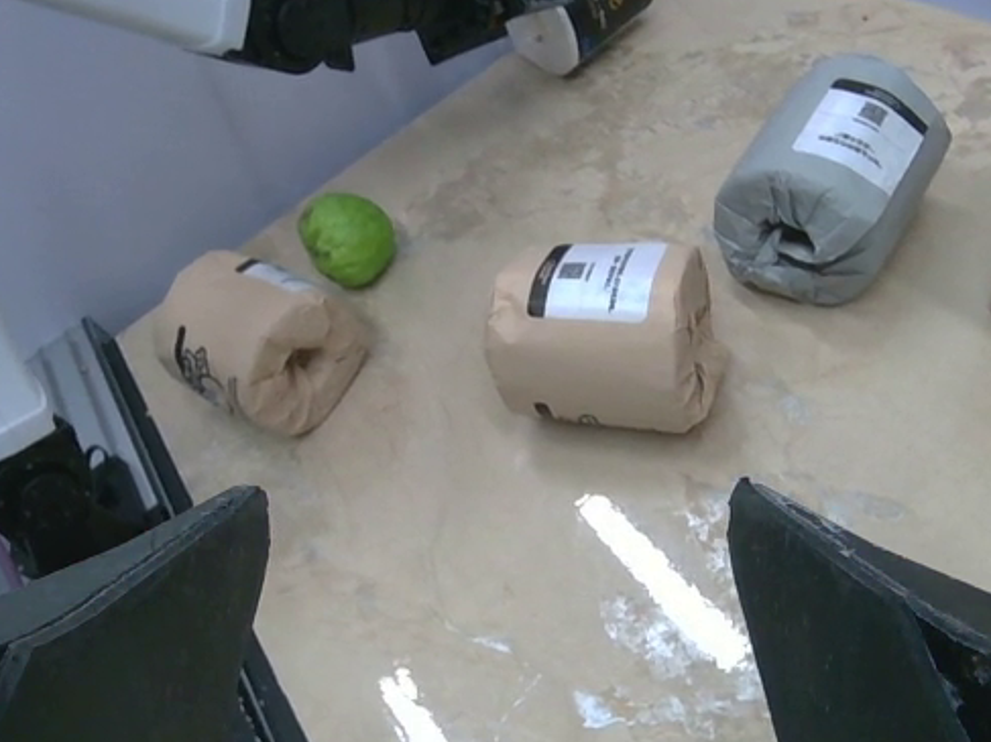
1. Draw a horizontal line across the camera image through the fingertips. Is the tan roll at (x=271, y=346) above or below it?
above
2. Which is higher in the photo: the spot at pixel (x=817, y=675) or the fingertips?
the fingertips
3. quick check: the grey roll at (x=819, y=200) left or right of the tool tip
right
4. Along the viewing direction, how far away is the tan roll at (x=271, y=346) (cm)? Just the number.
52.8
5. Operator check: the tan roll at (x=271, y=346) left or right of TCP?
left
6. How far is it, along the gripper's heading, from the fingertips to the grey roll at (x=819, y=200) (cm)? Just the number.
28.9
